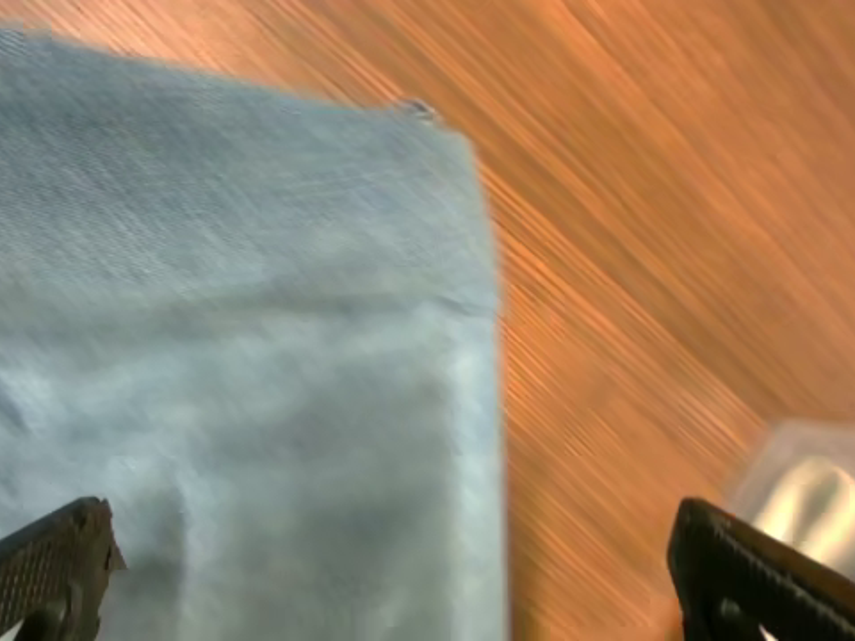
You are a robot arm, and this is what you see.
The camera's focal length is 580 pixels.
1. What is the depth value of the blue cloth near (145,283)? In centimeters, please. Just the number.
18.3
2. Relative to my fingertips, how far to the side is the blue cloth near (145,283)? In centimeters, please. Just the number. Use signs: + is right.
-7.9
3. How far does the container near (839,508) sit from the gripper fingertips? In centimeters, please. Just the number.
23.2
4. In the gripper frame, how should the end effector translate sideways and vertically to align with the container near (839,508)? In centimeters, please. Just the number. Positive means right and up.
[18.1, -9.8]
